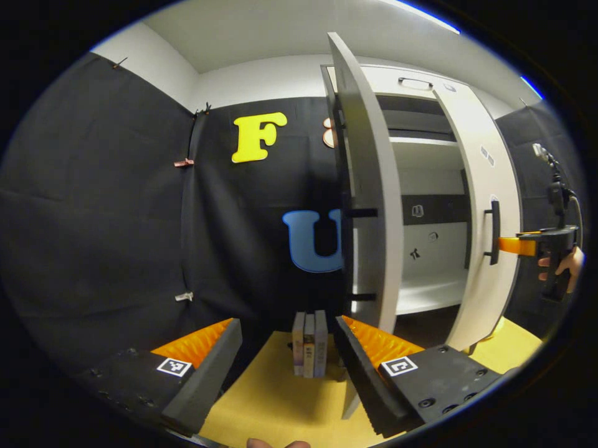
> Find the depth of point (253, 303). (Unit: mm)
Point (253, 303) sits about 874 millimetres away.
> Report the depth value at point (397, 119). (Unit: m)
Depth: 0.528 metres.
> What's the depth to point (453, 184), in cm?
Its depth is about 60.6 centimetres.
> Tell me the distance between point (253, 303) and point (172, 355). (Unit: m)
The distance is about 0.891 metres.
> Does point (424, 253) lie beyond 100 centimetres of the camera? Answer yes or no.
No.
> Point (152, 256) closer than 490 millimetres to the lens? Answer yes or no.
No.
